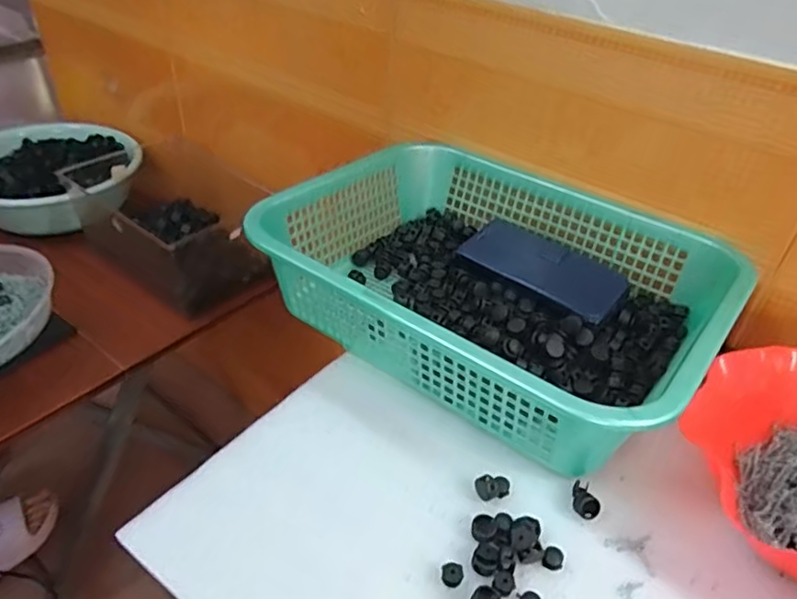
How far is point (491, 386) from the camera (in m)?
0.51
